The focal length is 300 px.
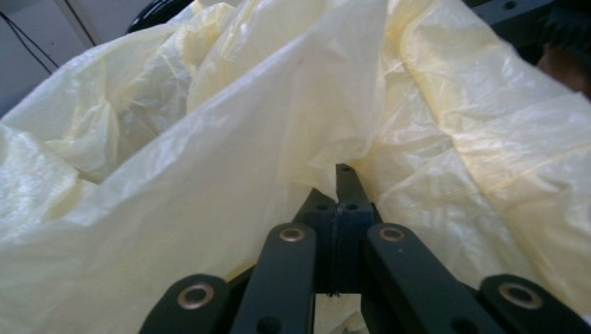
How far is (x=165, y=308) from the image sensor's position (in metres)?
0.052

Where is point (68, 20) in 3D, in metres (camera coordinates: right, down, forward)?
(-0.871, -0.565, 1.151)

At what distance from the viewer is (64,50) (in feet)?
3.931

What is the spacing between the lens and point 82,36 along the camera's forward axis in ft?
3.987

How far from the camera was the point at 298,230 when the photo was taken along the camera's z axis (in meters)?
0.074

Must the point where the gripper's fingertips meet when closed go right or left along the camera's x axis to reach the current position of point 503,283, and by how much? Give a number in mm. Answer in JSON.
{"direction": "right", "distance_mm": 30}

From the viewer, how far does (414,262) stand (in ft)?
0.204

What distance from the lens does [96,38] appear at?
125.7 centimetres

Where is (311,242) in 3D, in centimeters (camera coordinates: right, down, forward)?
(0.4, 1.8, 7.0)

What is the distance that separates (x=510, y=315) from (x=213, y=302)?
0.169 ft

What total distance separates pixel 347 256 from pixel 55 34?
1509 mm

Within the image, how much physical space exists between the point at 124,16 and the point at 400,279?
5.247 ft

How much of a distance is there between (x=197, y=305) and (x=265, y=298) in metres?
0.012

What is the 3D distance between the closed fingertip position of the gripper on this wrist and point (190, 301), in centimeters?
6.7

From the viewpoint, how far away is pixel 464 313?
0.157 feet

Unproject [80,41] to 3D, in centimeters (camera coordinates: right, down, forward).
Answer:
(-87.7, -51.3, 121.8)

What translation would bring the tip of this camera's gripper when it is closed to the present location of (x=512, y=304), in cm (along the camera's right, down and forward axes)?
(2.9, 1.7, -6.1)

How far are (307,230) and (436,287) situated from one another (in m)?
0.031

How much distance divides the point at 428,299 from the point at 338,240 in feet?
0.107

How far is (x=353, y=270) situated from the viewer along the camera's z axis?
0.082m

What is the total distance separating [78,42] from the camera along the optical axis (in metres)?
1.221
